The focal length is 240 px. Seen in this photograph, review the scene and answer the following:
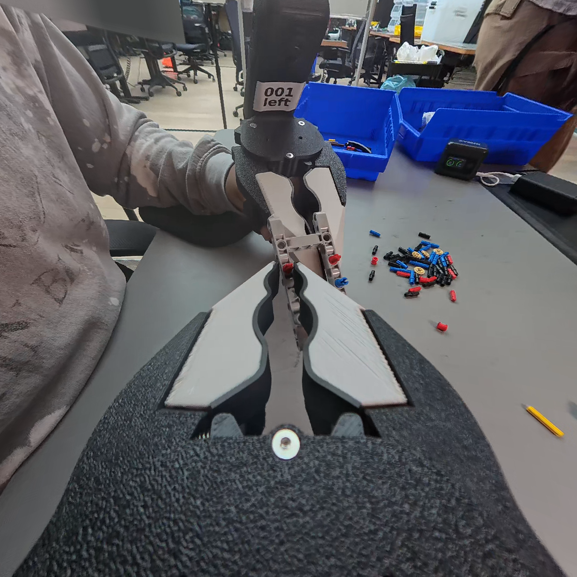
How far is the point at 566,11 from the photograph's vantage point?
1.592ft

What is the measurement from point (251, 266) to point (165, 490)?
0.27 meters

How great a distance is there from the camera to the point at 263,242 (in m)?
0.34

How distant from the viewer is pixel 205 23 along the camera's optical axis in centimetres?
381.0

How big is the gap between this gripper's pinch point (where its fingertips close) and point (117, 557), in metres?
0.13

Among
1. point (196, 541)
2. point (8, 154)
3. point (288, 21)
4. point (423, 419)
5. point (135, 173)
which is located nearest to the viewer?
point (196, 541)

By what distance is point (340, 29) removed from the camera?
214.2 centimetres

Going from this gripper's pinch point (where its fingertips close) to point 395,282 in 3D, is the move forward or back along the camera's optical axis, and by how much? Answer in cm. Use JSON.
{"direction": "forward", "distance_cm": 14.2}

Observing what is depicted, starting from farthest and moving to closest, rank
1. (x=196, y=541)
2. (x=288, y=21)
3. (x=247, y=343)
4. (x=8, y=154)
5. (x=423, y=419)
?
(x=8, y=154)
(x=288, y=21)
(x=247, y=343)
(x=423, y=419)
(x=196, y=541)

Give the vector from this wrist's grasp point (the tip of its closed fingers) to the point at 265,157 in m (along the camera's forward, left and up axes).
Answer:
(0.040, 0.018, 0.090)

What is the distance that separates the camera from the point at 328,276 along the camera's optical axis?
15.9cm

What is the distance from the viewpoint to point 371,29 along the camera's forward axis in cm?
456.7

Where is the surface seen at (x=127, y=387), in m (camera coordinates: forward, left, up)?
(0.067, 0.045, -0.027)

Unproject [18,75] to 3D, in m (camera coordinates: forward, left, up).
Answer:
(0.194, 0.216, 0.170)

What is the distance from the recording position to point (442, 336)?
0.25 metres

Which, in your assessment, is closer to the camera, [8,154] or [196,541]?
[196,541]

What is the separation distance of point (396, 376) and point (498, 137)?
701mm

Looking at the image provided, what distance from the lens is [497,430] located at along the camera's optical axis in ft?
0.62

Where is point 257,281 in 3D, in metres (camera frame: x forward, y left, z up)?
(0.115, 0.014, 0.003)

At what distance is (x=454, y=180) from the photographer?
50.0 centimetres

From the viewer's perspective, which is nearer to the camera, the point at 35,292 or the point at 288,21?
the point at 288,21

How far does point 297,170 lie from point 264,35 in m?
0.09

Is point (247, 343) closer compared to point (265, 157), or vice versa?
point (247, 343)

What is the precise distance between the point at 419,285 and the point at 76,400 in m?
0.35

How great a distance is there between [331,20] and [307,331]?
3.46 m

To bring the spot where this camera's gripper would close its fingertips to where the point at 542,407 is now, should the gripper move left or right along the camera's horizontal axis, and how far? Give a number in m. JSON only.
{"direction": "right", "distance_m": 0.213}

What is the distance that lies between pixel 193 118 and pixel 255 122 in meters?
3.60
